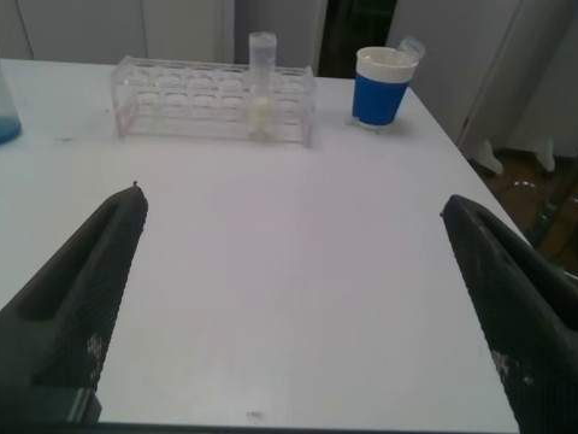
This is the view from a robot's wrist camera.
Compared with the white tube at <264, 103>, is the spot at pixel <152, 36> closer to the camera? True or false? False
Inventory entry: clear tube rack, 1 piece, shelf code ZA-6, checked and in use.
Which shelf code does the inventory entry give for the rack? The shelf code given is ZA-6.
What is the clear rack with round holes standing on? A white tabletop.
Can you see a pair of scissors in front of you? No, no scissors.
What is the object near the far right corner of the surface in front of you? It is a blue and white cup with something clear sticking out of it.
